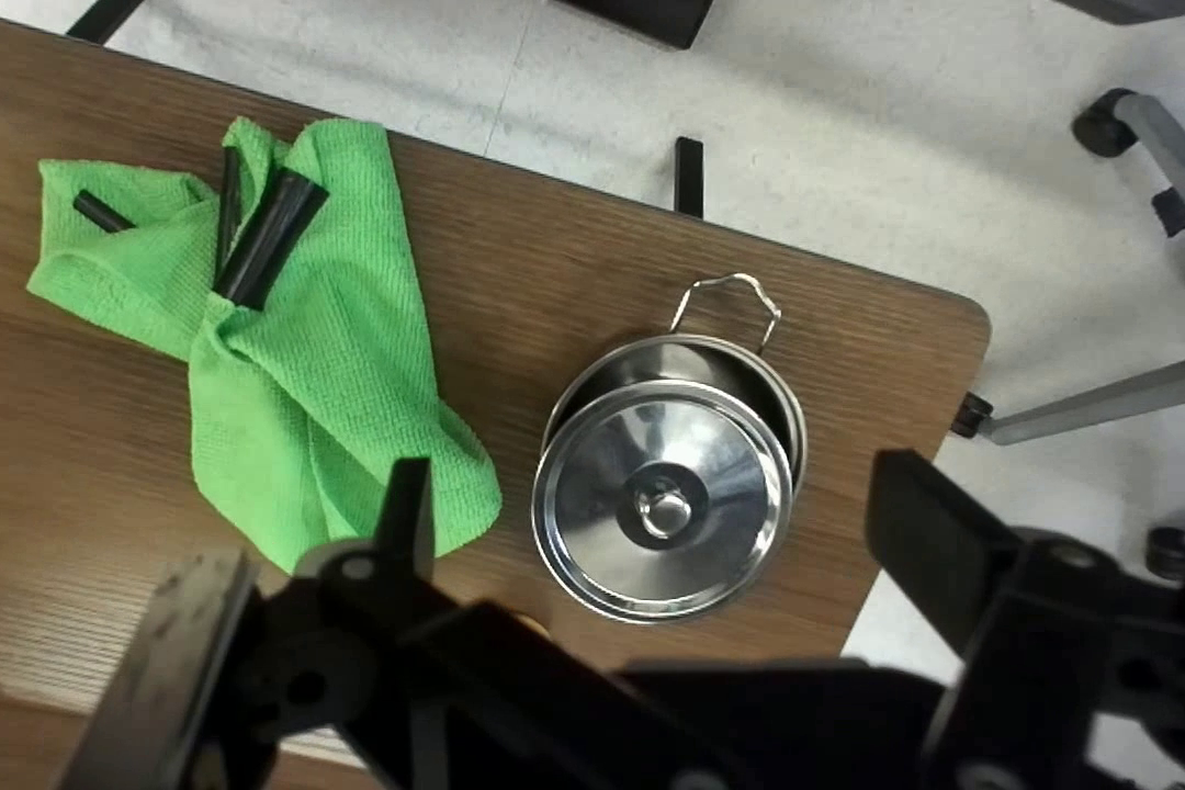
If the robot picked up the green cloth at [311, 371], would it need to carry it left or right to reach the lid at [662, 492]? Answer: right
Is the lid too wide to go between the gripper's fingers at their full opening of 0.06 meters? (Y/N) Answer: Y
